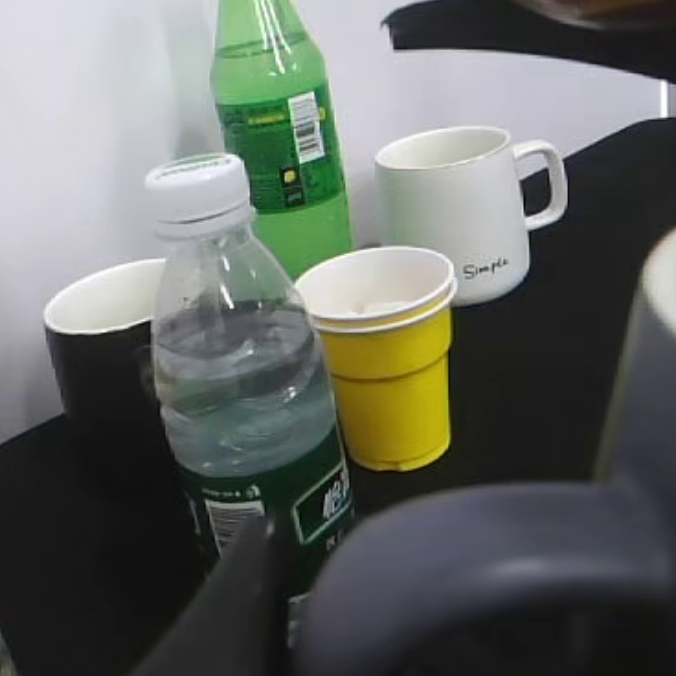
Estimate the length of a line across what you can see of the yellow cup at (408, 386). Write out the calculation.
Physical size ≈ 10.7 cm
Endpoints: (366, 249), (432, 461)
Apparent size = sqrt((432 - 366)^2 + (461 - 249)^2) = 222 px
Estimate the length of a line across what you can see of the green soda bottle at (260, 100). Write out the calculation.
Physical size ≈ 5.9 cm
Endpoints: (218, 111), (328, 84)
Apparent size = sqrt((328 - 218)^2 + (111 - 84)^2) = 113 px
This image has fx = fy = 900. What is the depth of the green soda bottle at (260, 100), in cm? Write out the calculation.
Distance = focal length * physical size / apparent size = 900 * 5.9 / 113 = 47.0 cm
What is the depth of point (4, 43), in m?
0.46
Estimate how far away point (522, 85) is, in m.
0.72
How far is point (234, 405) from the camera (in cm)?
28.4
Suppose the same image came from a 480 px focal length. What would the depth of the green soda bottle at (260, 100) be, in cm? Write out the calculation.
Distance = focal length * physical size / apparent size = 480 * 5.9 / 113 = 25.1 cm
